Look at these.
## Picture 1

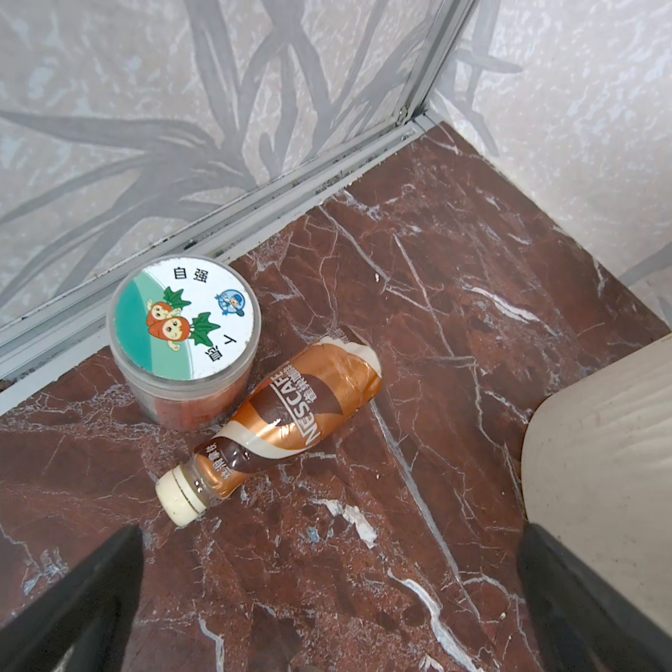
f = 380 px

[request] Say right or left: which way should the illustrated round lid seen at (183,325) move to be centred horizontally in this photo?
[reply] Right
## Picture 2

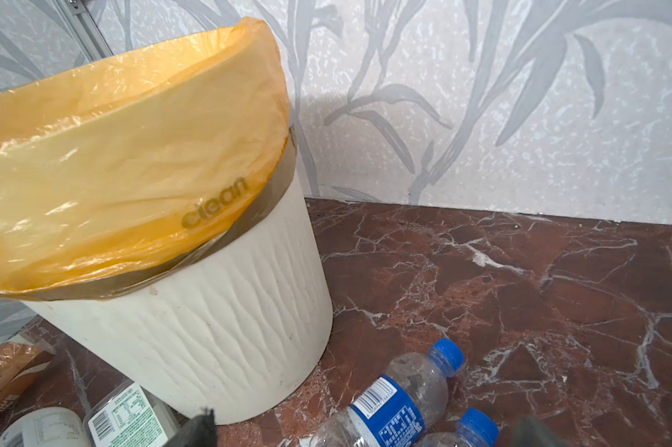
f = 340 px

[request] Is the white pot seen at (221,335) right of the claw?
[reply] No
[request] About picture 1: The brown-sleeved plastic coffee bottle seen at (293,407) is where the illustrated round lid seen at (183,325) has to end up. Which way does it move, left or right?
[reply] Right
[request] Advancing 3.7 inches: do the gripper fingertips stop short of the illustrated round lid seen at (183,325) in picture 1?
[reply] Yes
